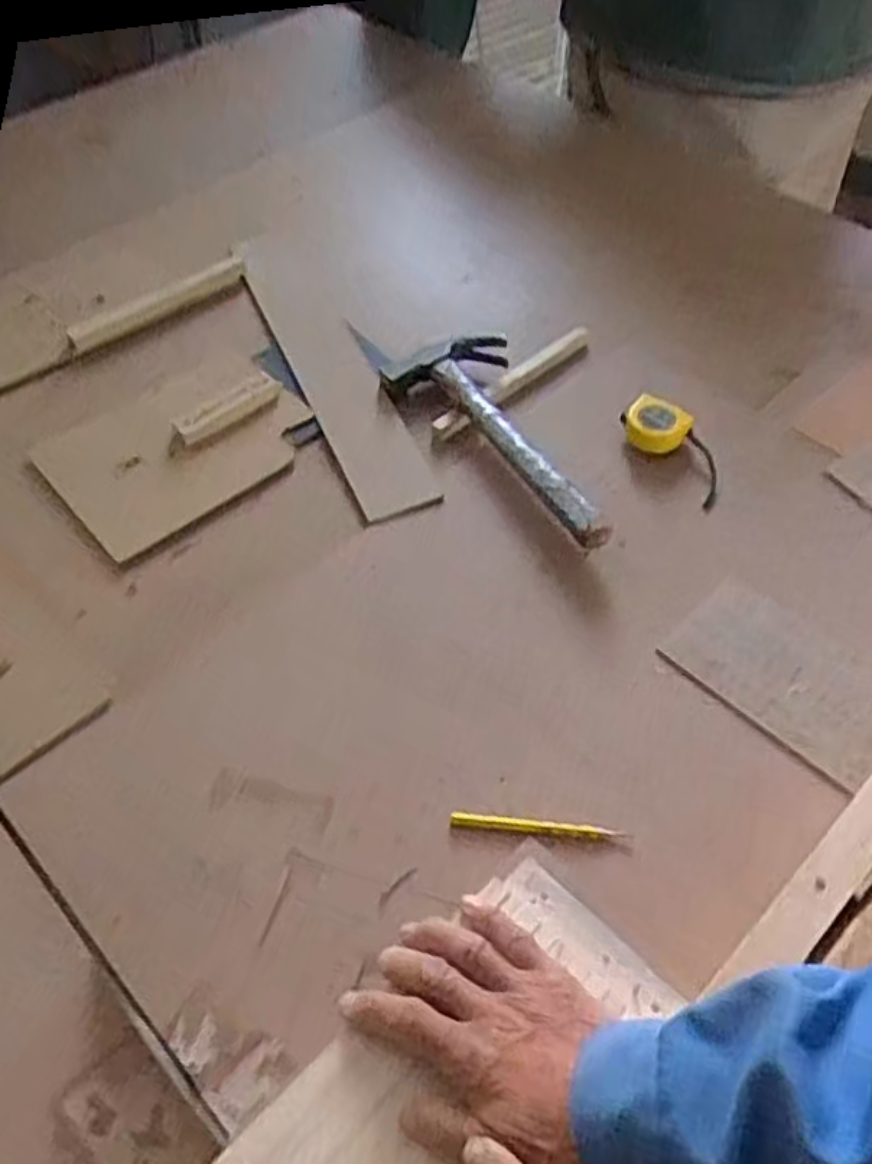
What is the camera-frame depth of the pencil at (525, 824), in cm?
59.9
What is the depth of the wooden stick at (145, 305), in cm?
92.6
